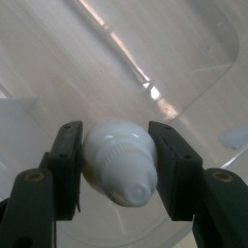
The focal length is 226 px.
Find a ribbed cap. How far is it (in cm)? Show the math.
Position in the image: (121, 161)
Edge pixels: (119, 145), (136, 205)
Apparent size = √((136 - 119)² + (205 - 145)²) = 62 px
Physical size ≈ 2.0 cm
Depth = focal length · physical size / apparent size = 226 · 2.0 / 62 = 7.3 cm
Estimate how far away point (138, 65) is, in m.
0.187
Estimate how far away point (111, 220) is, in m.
0.208
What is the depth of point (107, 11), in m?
0.180
